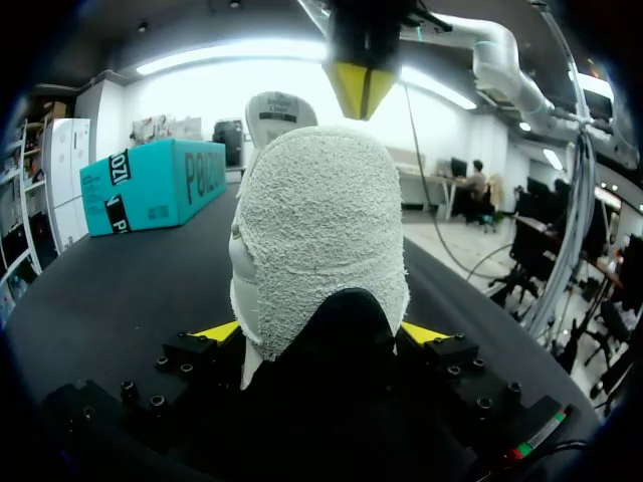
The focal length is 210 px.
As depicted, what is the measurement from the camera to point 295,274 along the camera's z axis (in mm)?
68

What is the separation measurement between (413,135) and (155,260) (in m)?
4.06

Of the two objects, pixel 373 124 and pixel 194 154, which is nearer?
pixel 194 154

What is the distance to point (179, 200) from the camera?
30.8cm

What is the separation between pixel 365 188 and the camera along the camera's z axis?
0.06 metres

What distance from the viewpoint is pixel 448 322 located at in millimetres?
142

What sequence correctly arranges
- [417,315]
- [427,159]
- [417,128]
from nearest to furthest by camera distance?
[417,315], [417,128], [427,159]

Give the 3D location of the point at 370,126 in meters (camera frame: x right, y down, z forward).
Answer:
(0.768, -1.938, 2.965)

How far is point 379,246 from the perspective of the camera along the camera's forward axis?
0.07m

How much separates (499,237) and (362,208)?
4.12 metres

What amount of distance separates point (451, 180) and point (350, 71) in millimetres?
4059

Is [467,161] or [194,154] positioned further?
[467,161]

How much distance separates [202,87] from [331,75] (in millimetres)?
3391

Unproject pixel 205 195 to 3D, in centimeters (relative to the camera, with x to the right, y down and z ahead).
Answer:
(-28.1, -12.3, 44.5)

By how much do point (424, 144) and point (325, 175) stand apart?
13.891ft

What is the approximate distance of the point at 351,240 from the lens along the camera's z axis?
6.6 cm

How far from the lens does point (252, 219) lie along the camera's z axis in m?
0.07

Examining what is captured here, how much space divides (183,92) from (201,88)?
0.30 meters

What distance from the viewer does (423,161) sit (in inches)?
135.68

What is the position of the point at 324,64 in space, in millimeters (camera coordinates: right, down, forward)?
(1, -108, 91)

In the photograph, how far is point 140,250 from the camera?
0.741ft

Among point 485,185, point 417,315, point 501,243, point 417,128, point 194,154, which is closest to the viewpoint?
point 417,315

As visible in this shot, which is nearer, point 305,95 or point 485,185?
point 305,95
